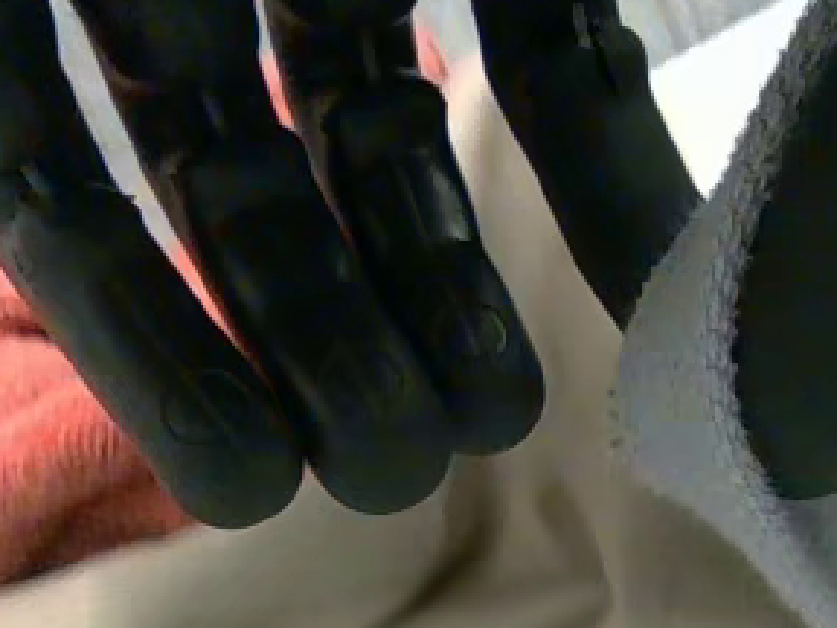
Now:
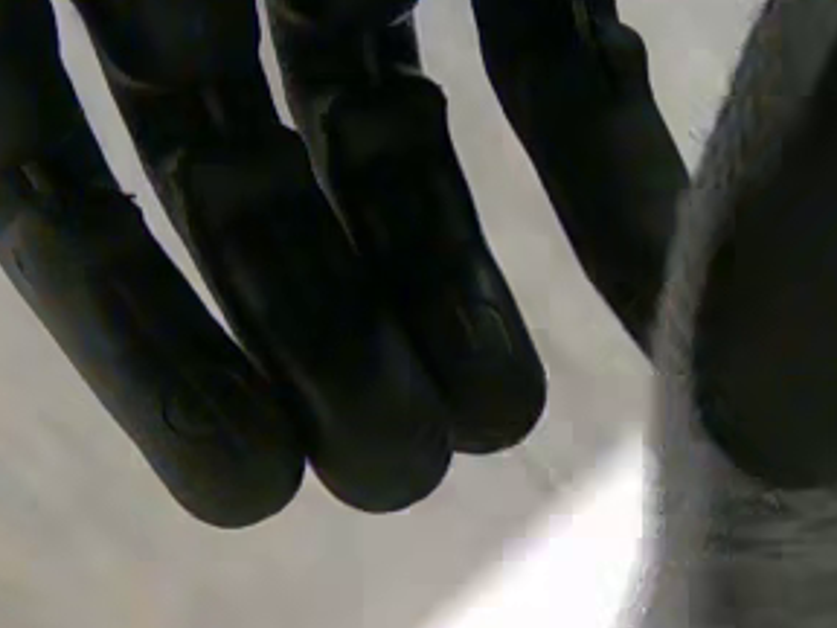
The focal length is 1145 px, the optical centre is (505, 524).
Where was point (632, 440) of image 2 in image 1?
hidden
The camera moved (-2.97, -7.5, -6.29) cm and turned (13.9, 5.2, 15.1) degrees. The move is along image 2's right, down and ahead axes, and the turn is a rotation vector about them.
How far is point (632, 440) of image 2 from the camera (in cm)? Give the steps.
In image 1: hidden, so can't triangulate
Depth ≈ 73.1 cm
